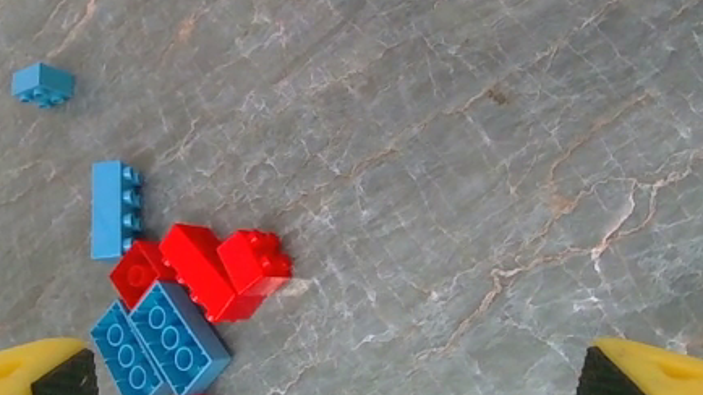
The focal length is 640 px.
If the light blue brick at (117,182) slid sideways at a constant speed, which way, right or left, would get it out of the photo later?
Right
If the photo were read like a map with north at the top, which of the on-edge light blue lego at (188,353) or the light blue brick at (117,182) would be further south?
The on-edge light blue lego
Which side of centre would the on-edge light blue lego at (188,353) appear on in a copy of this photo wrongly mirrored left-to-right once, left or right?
Right
